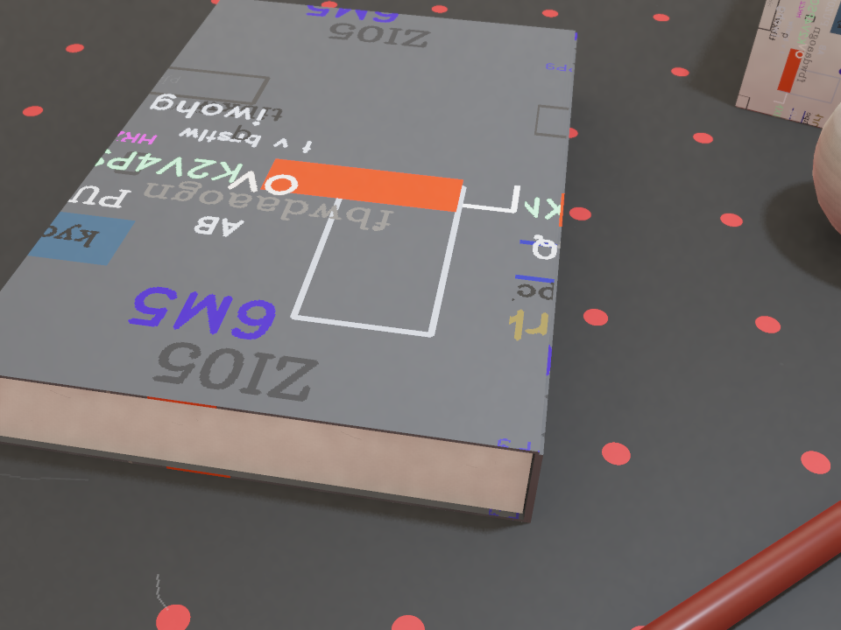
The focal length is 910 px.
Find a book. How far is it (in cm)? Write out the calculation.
Location: (313, 263)
Endpoints: (47, 228), (557, 277)
Apparent size = √((557 − 47)² + (277 − 228)²) = 512 px
Real size ≈ 15.9 cm
Distance = focal length × real size ÷ apparent size = 910 × 15.9 ÷ 512 = 28.3 cm
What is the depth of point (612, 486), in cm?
25.5
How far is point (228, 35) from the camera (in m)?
0.382
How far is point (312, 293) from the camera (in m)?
0.266
